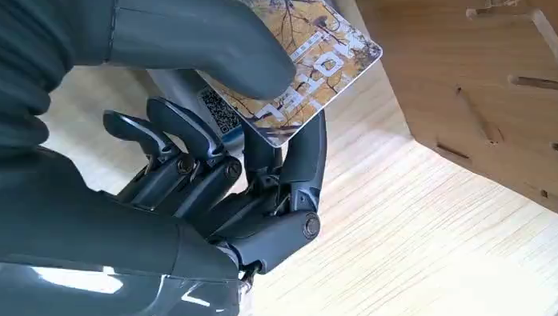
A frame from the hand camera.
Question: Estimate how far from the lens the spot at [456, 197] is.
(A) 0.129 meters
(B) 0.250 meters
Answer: B

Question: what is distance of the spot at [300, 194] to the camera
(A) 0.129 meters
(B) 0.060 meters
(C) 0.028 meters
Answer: A

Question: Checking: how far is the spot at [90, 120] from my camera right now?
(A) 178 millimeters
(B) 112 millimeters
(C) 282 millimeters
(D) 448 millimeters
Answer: A

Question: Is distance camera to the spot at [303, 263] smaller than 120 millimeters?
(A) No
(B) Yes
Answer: A

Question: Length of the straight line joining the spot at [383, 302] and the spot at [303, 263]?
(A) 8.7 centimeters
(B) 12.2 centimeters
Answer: A

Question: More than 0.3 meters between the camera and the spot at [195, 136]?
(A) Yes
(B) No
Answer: B

